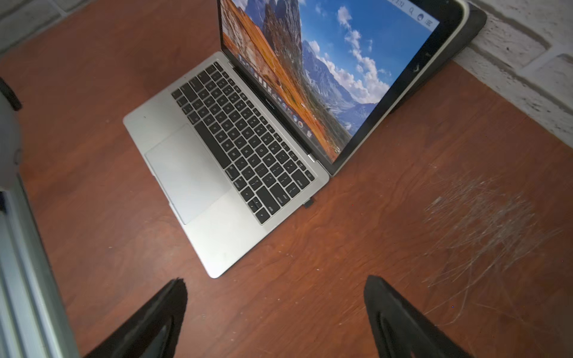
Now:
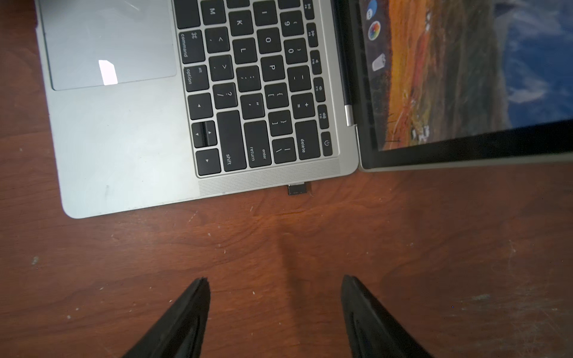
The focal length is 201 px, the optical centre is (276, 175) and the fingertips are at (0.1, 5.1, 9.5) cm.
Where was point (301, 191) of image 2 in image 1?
[311, 203]
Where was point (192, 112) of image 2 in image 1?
[245, 198]
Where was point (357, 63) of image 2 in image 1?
[301, 136]
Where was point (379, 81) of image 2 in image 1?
[313, 139]
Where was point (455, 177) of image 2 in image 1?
[380, 152]
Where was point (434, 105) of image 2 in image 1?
[333, 139]
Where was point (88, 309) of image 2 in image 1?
[240, 329]
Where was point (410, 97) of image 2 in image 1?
[325, 140]
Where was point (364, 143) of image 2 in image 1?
[326, 164]
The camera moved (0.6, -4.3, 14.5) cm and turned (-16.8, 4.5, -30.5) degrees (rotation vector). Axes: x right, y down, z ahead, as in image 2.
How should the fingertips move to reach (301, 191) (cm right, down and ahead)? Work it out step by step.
Same point in image 1: (311, 203)
Lens distortion: small
With the camera's turn undone = (311, 203) rotated by (16.8, -4.5, 30.5) degrees = (292, 156)
Shift in y = 156 − 191 = -35 px
Pixels from centre = 156 − 175 = -19 px
Depth = (focal length × move down − pixels from centre × move ahead) / shift = (201 × (-4.3) − (-19) × 14.5) / (-35) = (-864.3 − (-275.5)) / (-35) = -588.8 / (-35) = 16.8 cm
Right of the camera = (x − centre x) × depth / focal length = (301 − 276) × 16.8 / 201 = 2.1 cm
Down from the camera = (y − centre y) × depth / focal length = (191 − 175) × 16.8 / 201 = 1.3 cm
From the fingertips = (right, down, depth) − fingertips = (2.1, 1.3, 16.8) − (0.1, 5.1, 9.5) = (2.0, -3.8, 7.3) cm
Is that point where the fingertips would close? no
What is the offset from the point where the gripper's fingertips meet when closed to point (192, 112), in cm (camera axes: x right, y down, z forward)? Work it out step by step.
Same point in image 1: (245, 198)
Lens distortion: small
With the camera's turn undone = (245, 198) rotated by (16.8, -4.5, 30.5) degrees = (236, 117)
Shift in x = 236 − 192 = 44 px
Pixels from centre = 236 − 276 = -40 px
Depth = (focal length × move right − pixels from centre × move ahead) / shift = (201 × 0.6 − (-40) × 14.5) / 44 = (120.6 − (-580)) / 44 = 700.6 / 44 = 15.9 cm
Right of the camera ≈ -6.6 cm
Down from the camera ≈ -4.6 cm
From the fingertips = (right, down, depth) − fingertips = (-6.6, -4.6, 15.9) − (0.1, 5.1, 9.5) = (-6.7, -9.7, 6.4) cm
Is that point where the fingertips would close? no
